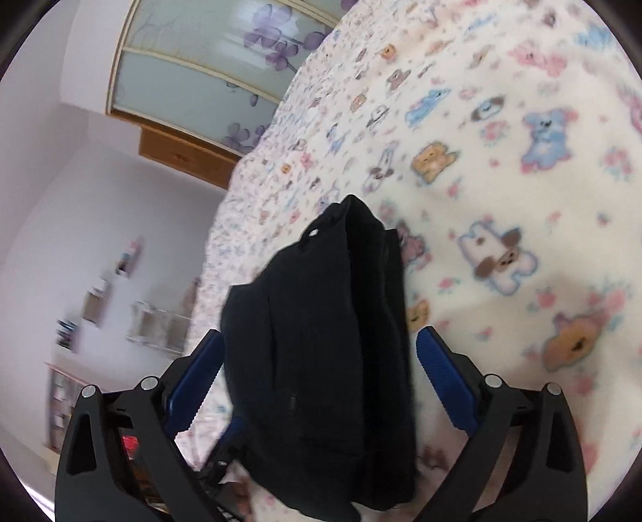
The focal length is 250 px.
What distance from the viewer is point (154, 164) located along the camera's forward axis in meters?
2.800

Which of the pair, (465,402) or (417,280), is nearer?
(465,402)

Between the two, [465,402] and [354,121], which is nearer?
[465,402]

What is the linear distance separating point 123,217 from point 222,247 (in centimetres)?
248.6

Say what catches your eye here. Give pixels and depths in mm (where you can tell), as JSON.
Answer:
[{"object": "pants", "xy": [321, 341]}, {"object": "bed blanket", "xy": [502, 161], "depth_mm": 97}]

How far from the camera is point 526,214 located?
3.21 inches

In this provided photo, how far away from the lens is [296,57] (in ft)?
4.734

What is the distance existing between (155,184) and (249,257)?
3225mm

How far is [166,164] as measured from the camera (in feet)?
9.319

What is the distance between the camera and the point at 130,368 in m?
1.680

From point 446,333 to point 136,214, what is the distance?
10.912 feet

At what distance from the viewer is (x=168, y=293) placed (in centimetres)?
230.1

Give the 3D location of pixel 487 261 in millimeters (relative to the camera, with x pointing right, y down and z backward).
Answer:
(77, 0, -96)

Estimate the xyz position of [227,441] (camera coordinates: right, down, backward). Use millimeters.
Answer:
(-95, 182, -187)

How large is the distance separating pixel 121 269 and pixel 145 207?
899 millimetres

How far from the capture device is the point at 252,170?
3.095 feet

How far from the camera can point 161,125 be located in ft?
6.028
